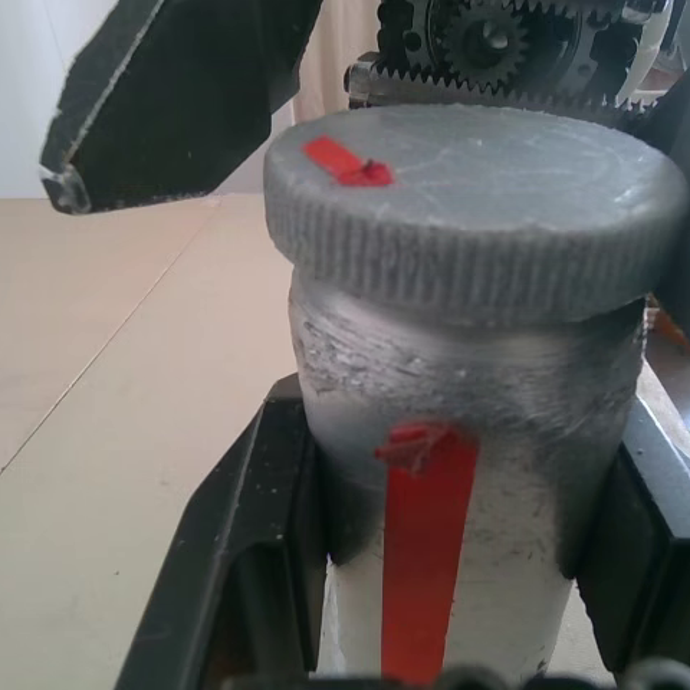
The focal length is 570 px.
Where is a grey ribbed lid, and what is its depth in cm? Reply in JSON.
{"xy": [519, 250], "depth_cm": 5.1}
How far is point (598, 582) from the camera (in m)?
0.076
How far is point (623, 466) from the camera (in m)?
0.069
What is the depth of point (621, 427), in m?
0.068
